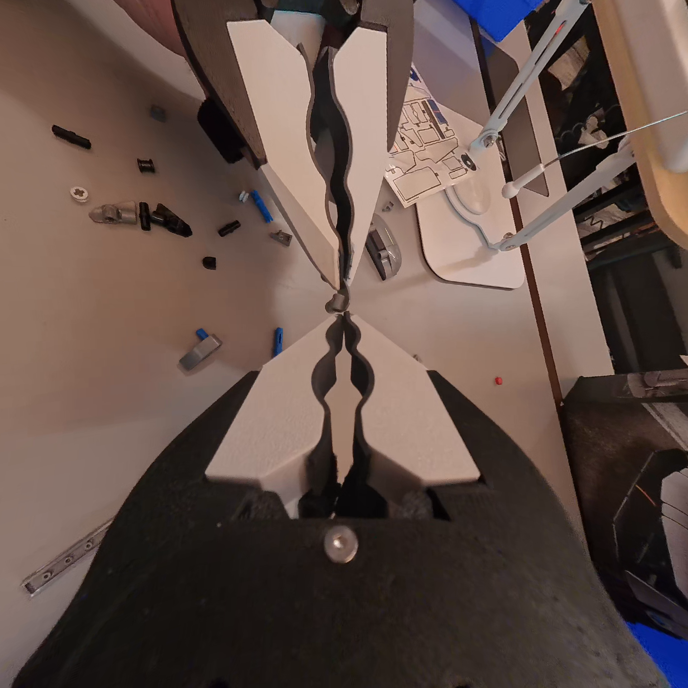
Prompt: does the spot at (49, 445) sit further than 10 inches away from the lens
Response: No

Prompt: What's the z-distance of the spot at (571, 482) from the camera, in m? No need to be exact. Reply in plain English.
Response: Looking through the camera, the spot at (571, 482) is about 0.33 meters away.

